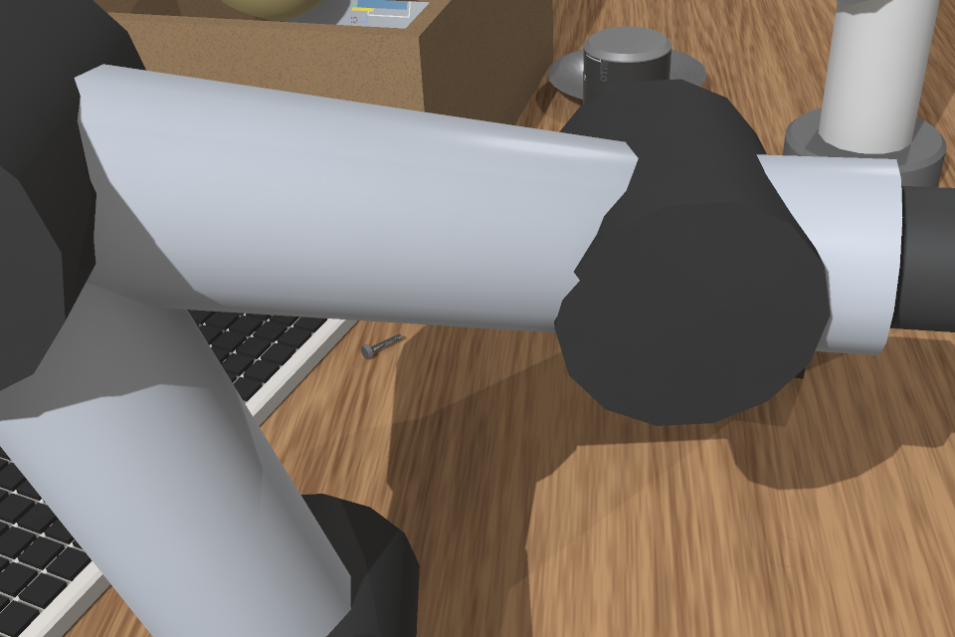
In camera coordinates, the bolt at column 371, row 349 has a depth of 700 millimeters.
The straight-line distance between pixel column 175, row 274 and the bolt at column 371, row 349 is 418 millimeters.
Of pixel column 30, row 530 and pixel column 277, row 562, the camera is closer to pixel column 277, row 562.
